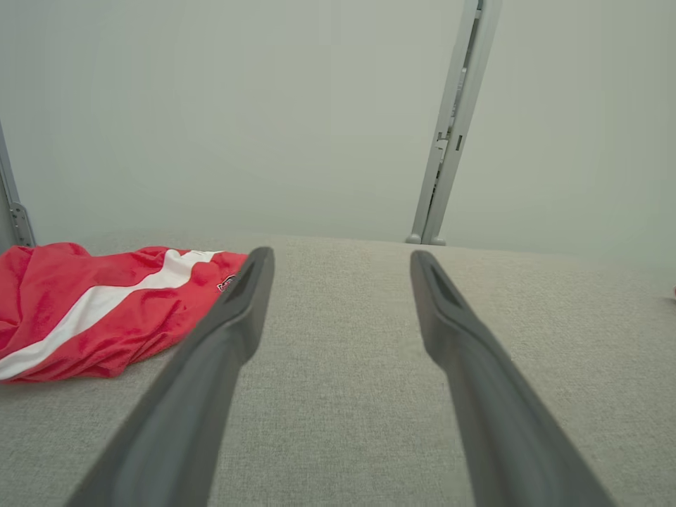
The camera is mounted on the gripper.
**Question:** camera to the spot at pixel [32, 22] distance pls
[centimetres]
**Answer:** Approximately 61.6 centimetres

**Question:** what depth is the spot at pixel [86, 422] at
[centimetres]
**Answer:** Approximately 22.0 centimetres

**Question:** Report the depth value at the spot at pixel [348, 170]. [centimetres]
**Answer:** Approximately 80.6 centimetres

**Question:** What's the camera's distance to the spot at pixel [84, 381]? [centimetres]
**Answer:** Approximately 24.5 centimetres

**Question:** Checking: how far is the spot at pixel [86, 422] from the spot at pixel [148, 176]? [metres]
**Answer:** Approximately 0.686 metres

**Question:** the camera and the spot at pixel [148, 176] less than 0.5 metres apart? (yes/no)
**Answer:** No

